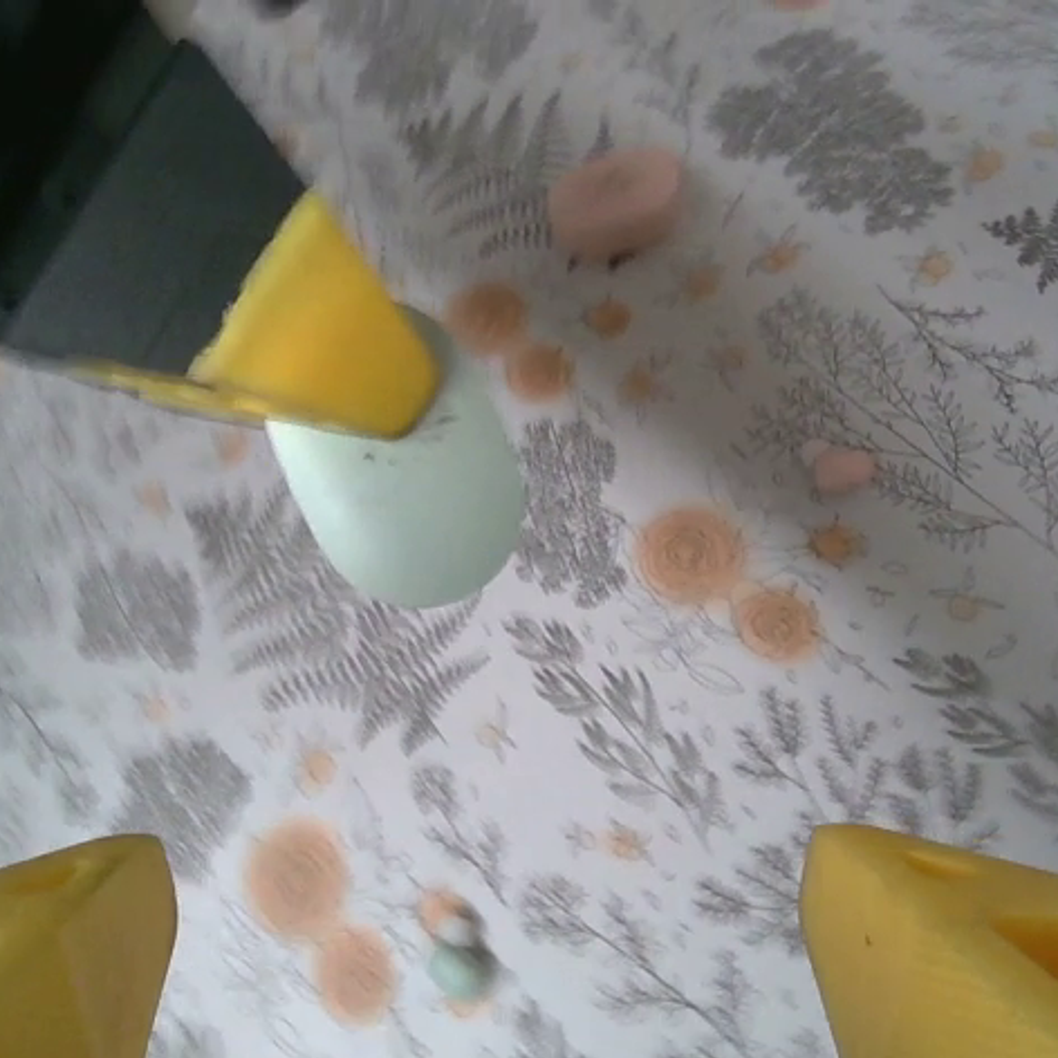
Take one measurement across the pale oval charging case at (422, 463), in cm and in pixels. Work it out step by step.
Actual size ~ 4.1 cm
Edges: (324, 548), (493, 404)
Size in pixels = sqrt((493 - 324)**2 + (548 - 404)**2) = 222 px
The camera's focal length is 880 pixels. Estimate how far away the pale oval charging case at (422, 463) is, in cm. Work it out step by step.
Depth = focal length * actual size / size in pixels = 880 * 4.1 / 222 = 16.3 cm
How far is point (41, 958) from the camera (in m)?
0.07
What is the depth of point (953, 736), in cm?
29.8
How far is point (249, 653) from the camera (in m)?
0.37
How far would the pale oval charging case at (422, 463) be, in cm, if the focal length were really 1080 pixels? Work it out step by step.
Depth = focal length * actual size / size in pixels = 1080 * 4.1 / 222 = 19.9 cm
